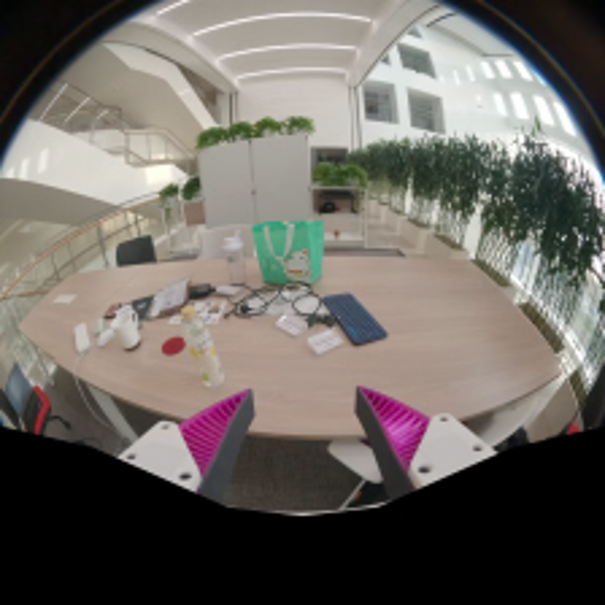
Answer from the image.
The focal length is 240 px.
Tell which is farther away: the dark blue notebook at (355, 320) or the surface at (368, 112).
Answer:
surface at (368, 112)
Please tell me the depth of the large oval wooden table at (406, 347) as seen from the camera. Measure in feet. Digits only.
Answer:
2.1
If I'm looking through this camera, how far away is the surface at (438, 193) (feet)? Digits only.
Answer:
8.9
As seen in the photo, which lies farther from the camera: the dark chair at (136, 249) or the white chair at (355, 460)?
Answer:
dark chair
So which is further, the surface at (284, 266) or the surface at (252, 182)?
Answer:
surface at (252, 182)
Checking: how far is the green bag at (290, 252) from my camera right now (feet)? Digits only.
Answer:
3.0
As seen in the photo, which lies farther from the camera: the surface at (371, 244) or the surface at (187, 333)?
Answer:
surface at (371, 244)
